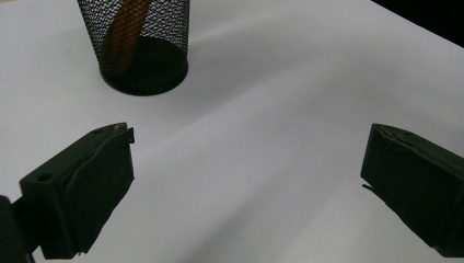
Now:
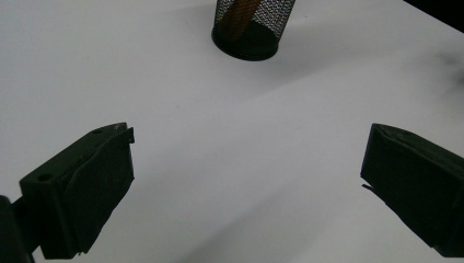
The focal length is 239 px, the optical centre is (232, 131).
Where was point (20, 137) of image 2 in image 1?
out of view
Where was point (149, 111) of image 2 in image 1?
out of view
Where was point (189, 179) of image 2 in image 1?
out of view
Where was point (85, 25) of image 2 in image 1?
out of view
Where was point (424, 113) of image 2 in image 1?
[363, 135]
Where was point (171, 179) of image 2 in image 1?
out of view
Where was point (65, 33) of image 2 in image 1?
out of view
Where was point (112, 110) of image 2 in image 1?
out of view
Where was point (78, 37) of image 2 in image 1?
out of view
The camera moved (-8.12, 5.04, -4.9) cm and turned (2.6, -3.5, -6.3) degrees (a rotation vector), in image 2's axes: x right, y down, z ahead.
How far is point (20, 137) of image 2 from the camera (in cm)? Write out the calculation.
In image 1: out of view, so can't triangulate
Depth ≈ 16.6 cm
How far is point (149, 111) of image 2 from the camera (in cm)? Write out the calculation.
In image 1: out of view, so can't triangulate
Depth ≈ 20.1 cm
